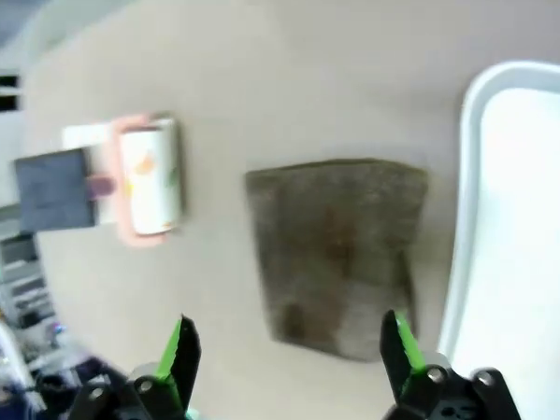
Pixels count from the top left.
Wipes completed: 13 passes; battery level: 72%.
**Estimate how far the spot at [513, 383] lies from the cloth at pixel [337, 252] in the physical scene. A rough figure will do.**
21 cm

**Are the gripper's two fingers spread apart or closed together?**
The two fingers are spread apart.

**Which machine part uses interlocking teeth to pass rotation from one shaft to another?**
A gear

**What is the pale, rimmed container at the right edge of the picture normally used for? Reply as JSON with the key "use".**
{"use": "holding or carrying items"}

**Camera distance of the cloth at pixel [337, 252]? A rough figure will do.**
28 cm

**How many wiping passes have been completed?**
13 passes have been completed.

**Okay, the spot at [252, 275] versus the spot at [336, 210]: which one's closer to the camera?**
the spot at [336, 210]

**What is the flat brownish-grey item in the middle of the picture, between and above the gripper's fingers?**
It looks like a piece of cloth.

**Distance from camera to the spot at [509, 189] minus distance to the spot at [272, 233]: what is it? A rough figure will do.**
-9 cm

